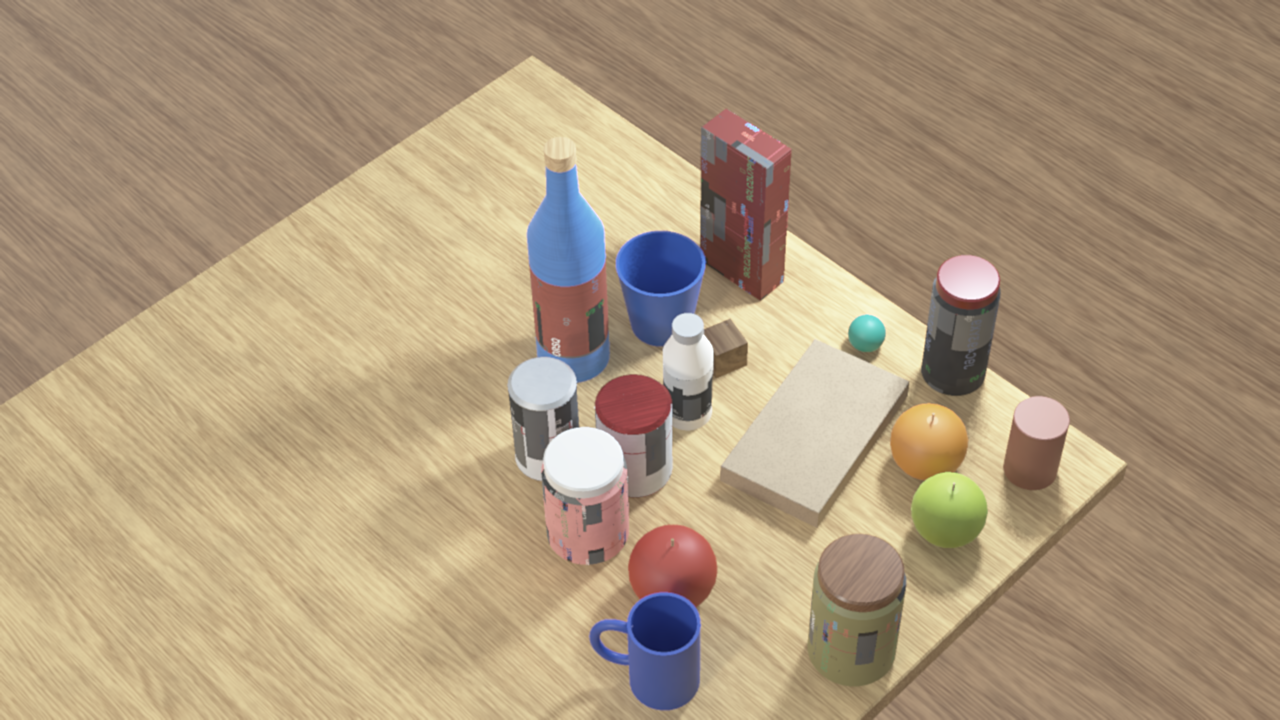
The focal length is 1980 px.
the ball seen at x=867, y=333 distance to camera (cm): 204
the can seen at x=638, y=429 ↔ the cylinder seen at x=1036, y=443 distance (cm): 38
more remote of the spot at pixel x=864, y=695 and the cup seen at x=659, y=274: cup seen at x=659, y=274
